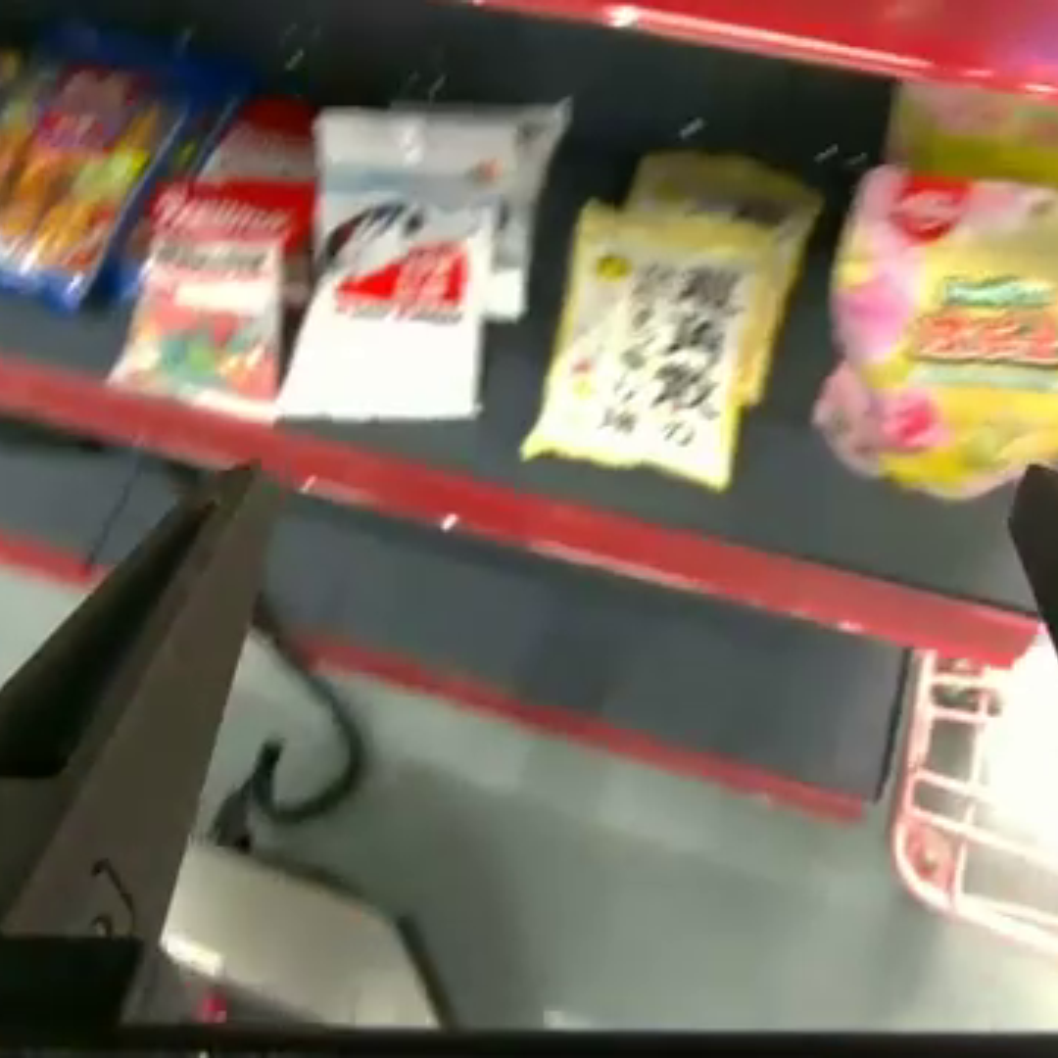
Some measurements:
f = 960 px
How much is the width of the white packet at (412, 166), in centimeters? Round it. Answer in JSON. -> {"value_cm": 11}
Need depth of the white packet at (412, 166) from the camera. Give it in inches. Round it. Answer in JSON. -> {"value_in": 26}
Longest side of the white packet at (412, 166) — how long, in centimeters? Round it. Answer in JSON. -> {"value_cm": 21}
